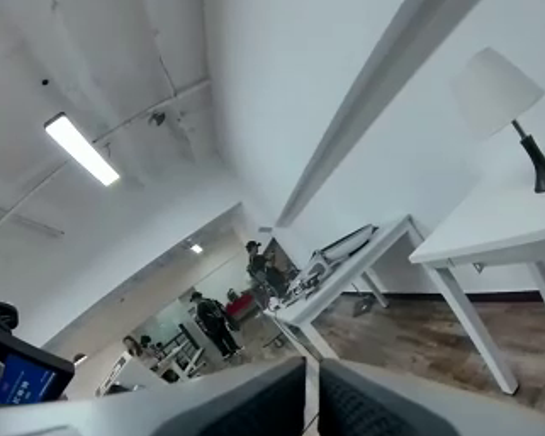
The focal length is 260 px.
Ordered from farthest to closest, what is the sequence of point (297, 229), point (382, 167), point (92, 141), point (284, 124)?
point (297, 229)
point (92, 141)
point (284, 124)
point (382, 167)

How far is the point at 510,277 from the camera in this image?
948 millimetres

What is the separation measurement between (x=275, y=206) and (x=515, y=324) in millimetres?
2624

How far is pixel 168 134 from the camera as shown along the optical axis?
3209 millimetres

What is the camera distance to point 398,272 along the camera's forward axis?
186.1 centimetres

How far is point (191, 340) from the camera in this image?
4.255 m

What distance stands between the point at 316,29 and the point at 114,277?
3783 millimetres

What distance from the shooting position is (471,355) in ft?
3.059

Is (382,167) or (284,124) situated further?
(284,124)

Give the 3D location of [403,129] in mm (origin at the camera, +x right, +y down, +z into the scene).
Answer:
(643, -456, 1147)

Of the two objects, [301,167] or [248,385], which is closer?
[248,385]

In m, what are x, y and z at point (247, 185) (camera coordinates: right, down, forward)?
(-0.370, -0.467, 3.715)

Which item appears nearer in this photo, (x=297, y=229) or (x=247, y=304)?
(x=297, y=229)

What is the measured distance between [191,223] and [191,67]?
2085 mm

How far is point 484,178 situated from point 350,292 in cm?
257.5

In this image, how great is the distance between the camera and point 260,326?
430.8cm

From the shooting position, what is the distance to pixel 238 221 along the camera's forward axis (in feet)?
14.603

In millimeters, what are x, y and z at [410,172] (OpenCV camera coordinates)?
(742, -261, 1260)

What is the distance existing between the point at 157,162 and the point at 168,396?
12.801 feet

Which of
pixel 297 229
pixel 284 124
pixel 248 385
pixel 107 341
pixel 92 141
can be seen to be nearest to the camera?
pixel 248 385

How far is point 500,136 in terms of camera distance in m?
0.727

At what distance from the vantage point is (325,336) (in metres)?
2.571

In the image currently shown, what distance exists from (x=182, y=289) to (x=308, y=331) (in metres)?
3.820
